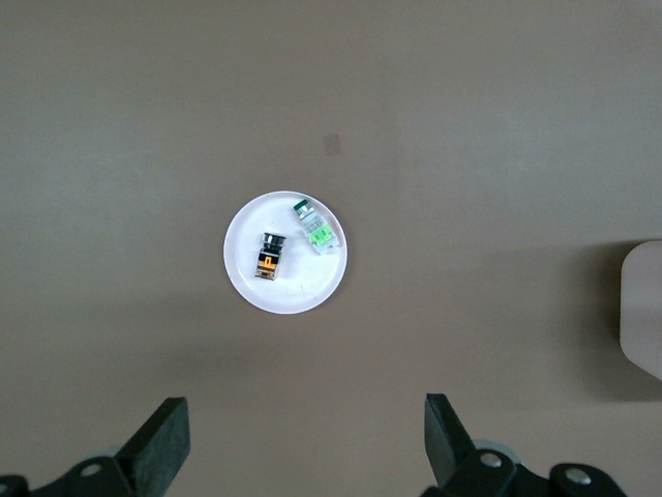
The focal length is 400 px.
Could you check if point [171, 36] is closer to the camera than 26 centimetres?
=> No
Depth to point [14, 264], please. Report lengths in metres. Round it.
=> 0.62 metres
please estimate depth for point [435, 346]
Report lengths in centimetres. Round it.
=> 63 centimetres
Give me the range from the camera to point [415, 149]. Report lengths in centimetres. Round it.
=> 60 centimetres
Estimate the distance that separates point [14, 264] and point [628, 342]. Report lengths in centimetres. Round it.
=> 94 centimetres
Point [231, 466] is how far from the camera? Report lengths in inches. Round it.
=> 26 inches
